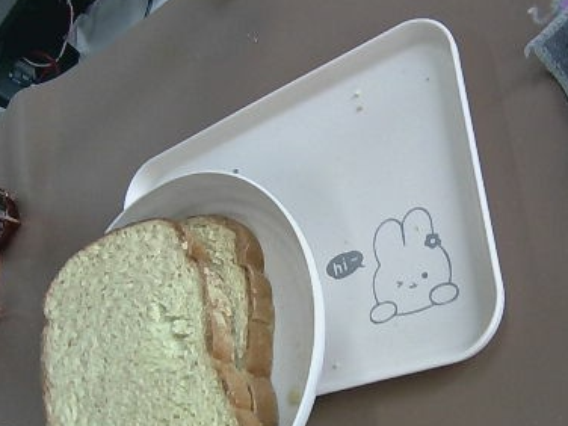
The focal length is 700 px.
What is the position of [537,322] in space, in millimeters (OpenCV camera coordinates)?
(130, 56, 347)

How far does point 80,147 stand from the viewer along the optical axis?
0.691 meters

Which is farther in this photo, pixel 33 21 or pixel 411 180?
pixel 33 21

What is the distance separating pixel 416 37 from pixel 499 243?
15.4cm

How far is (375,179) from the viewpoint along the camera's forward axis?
1.454 ft

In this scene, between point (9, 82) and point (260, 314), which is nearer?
point (260, 314)

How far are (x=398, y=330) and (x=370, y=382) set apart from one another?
0.036 metres

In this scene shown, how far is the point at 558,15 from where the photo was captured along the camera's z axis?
0.376 metres

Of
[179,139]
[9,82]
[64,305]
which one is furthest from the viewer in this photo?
[9,82]

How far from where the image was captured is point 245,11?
0.584m

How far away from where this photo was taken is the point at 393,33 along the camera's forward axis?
458mm

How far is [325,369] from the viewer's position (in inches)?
16.67

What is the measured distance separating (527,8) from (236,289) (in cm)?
23.9

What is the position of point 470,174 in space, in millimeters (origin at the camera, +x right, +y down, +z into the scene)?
(106, -22, 393)

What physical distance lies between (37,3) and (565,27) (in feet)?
2.195

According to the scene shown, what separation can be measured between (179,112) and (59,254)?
17.8 cm

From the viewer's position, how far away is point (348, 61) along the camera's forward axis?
18.86 inches

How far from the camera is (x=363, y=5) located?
499 millimetres

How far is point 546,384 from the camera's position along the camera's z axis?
13.14 inches

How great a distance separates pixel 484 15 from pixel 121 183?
1.136ft

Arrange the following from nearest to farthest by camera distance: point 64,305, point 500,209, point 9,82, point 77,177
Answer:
point 500,209
point 64,305
point 77,177
point 9,82

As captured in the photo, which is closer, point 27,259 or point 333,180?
point 333,180

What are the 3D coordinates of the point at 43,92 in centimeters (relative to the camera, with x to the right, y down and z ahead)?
(-24.9, -12.4, 76.8)
